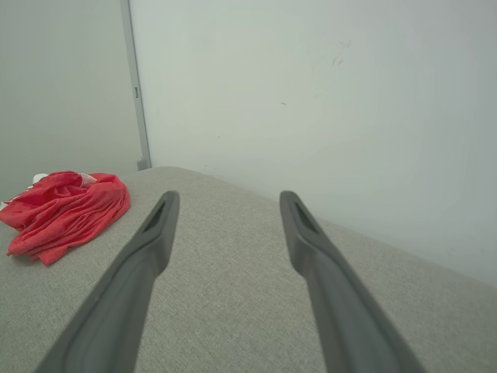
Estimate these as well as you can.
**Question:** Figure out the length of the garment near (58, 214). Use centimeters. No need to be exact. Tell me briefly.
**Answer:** Estimated 20 cm.

